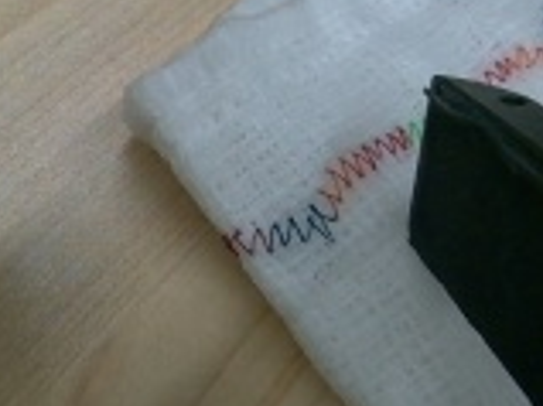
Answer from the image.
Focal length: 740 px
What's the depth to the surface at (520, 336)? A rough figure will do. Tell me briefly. 8 centimetres, roughly.
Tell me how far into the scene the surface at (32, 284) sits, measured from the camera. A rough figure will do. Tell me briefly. Somewhere near 11 centimetres.
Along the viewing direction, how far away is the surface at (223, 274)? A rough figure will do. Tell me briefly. Its depth is about 12 centimetres.
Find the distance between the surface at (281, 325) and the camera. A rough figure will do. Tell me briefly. Estimated at 12 centimetres.
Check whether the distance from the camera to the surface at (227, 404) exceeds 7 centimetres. Yes
